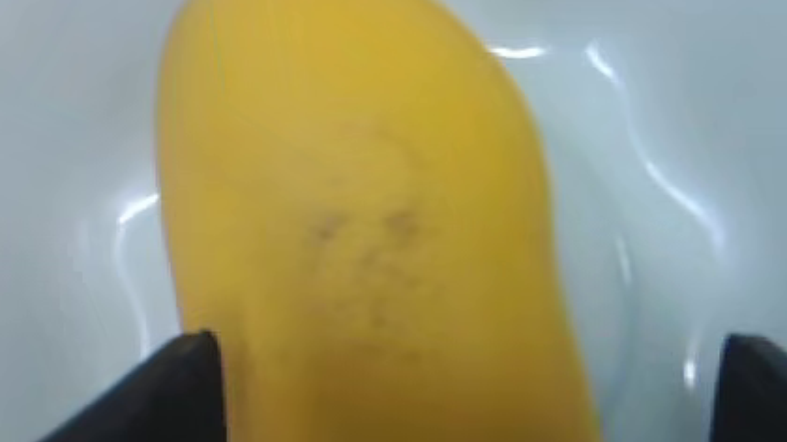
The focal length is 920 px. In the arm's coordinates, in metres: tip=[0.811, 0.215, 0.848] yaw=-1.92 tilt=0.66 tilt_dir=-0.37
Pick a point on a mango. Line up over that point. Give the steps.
Mango: pixel (356, 191)
Where the gripper would land: (460, 401)
Offset right in the picture ≈ -0.015 m
Offset up in the picture ≈ 0.031 m
Picture right, in the arm's axes = (cos(yaw), sin(yaw)) = (cos(-1.92), sin(-1.92)) = (-0.342, -0.940)
Picture up, in the arm's axes = (-sin(yaw), cos(yaw)) = (0.940, -0.342)
Move = offset right × picture right + offset up × picture up = -0.015 × (-0.342, -0.940) + 0.031 × (0.940, -0.342) = (0.034, 0.003) m
Goal = tip + move = (0.811, 0.215) + (0.034, 0.003) = (0.845, 0.218) m
Distance to move = √(0.034² + 0.003²) = 0.034 m
Lined up to begin with (within 0.02 m)? 0.034 ≥ 0.02, so no
